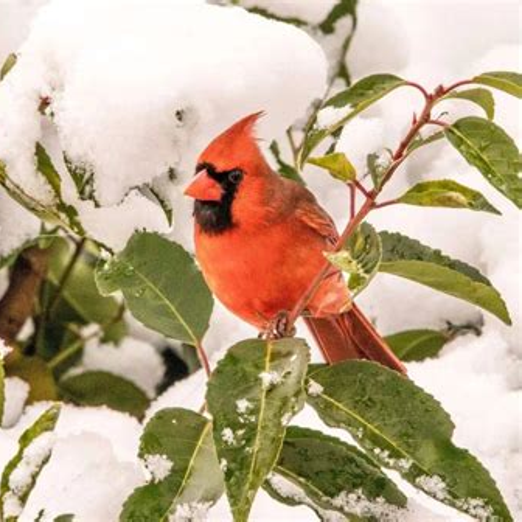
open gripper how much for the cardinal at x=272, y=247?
7.4 cm.
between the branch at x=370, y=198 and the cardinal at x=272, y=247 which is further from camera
The cardinal.
